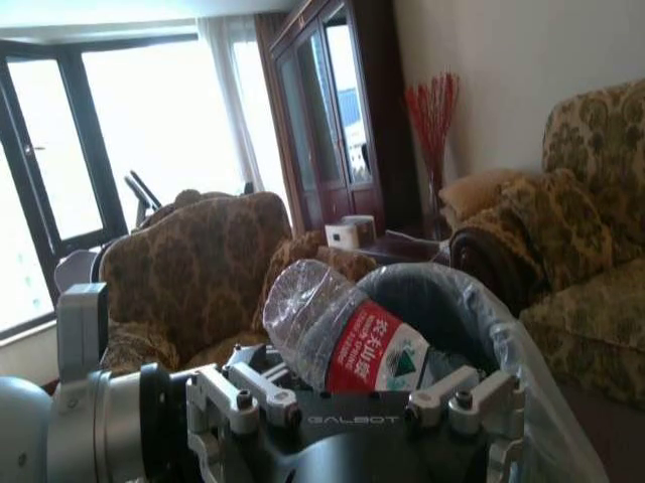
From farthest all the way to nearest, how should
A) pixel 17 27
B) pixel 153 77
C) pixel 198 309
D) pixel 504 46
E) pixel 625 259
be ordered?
1. pixel 153 77
2. pixel 17 27
3. pixel 504 46
4. pixel 198 309
5. pixel 625 259

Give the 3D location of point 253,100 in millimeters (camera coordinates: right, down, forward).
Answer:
(-852, -1307, 3892)

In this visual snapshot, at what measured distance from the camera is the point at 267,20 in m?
3.896

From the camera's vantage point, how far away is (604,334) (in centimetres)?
102.2

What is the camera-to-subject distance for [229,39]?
375.1 cm

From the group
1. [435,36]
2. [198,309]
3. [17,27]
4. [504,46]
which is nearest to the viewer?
[198,309]

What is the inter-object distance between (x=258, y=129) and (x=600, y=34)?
10.428 ft

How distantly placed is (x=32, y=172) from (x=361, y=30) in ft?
10.410

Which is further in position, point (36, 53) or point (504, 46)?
point (36, 53)

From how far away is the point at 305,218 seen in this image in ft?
13.238

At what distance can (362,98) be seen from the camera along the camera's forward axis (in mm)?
2594

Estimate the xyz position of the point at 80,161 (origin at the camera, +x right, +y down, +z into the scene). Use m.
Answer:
(-2.447, -0.637, 3.250)

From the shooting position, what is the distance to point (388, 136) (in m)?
2.689

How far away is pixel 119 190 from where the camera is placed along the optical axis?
340.1 centimetres

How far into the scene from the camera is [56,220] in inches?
125.31

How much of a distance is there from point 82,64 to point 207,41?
122.9cm

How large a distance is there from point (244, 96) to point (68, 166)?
6.102 ft

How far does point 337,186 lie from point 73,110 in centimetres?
265.5

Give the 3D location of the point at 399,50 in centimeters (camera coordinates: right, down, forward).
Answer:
(61.8, -122.0, 271.3)

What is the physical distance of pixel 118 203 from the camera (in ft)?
11.187

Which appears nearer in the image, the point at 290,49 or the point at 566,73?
the point at 566,73

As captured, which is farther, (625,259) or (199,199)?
(199,199)

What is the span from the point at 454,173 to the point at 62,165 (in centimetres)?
362.8
